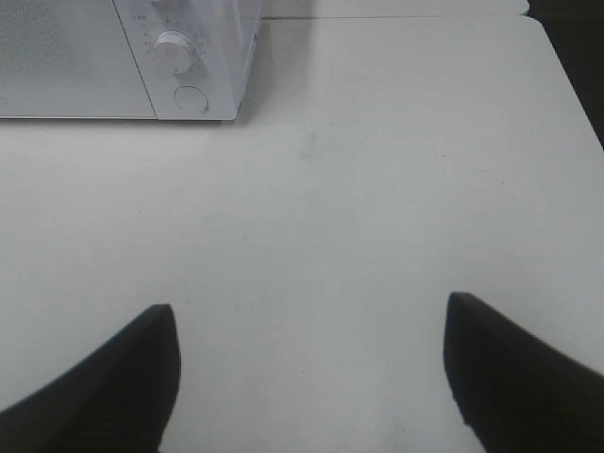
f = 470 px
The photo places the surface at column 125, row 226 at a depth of 45.5 cm.
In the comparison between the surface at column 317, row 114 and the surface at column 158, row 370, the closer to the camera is the surface at column 158, row 370.
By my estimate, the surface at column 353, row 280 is 41.4 cm from the camera.
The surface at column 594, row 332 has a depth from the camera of 38.7 cm.
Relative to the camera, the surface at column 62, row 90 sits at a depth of 52.8 cm.
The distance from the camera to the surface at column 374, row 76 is 60.5 cm.
